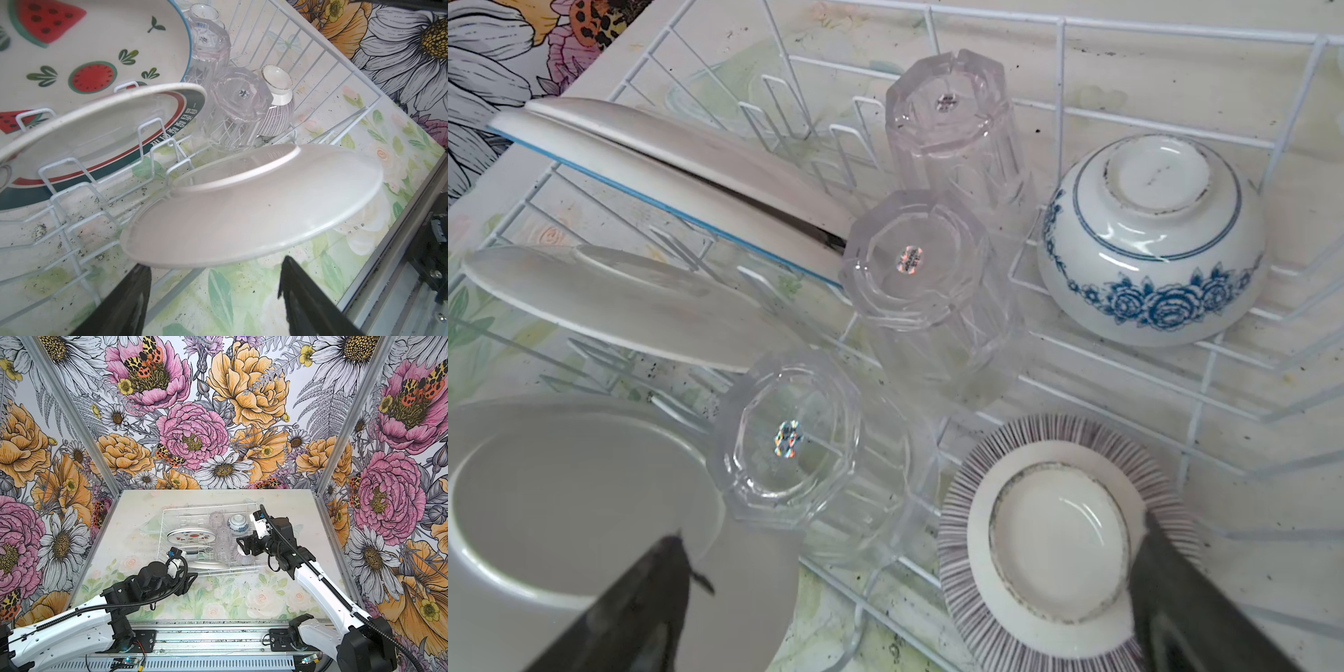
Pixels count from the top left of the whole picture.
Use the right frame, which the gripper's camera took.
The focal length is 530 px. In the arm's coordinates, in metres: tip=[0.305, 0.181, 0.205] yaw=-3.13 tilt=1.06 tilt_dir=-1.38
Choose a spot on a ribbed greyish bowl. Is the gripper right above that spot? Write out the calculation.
Ribbed greyish bowl: pixel (1058, 548)
Spot straight below the gripper: (998, 594)
Gap right in the picture ~ 0.023 m
Gap up in the picture ~ 0.013 m
Picture right, in the arm's axes = (cos(yaw), sin(yaw)) = (cos(-3.13), sin(-3.13)) = (-1.000, -0.012)
Picture up, in the arm's axes = (-sin(yaw), cos(yaw)) = (0.012, -1.000)
Move = gap right * picture right + gap up * picture up = 0.023 * (-1.000, -0.012) + 0.013 * (0.012, -1.000) = (-0.023, -0.013) m
Goal = tip + move = (0.305, 0.181) + (-0.023, -0.013) = (0.282, 0.168) m
Distance to move = sqrt((-0.023)**2 + (-0.013)**2) = 0.026 m
Lined up (within 0.02 m)? 0.026 >= 0.02, so no
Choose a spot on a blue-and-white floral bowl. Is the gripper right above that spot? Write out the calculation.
Blue-and-white floral bowl: pixel (1150, 247)
Spot straight below the gripper: (998, 594)
Gap right in the picture ~ 0.082 m
Gap up in the picture ~ 0.127 m
Picture right, in the arm's axes = (cos(yaw), sin(yaw)) = (cos(-3.13), sin(-3.13)) = (-1.000, -0.012)
Picture up, in the arm's axes = (-sin(yaw), cos(yaw)) = (0.012, -1.000)
Move = gap right * picture right + gap up * picture up = 0.082 * (-1.000, -0.012) + 0.127 * (0.012, -1.000) = (-0.080, -0.128) m
Goal = tip + move = (0.305, 0.181) + (-0.080, -0.128) = (0.225, 0.053) m
Distance to move = sqrt((-0.080)**2 + (-0.128)**2) = 0.151 m
Lined up (within 0.02 m)? 0.151 >= 0.02, so no
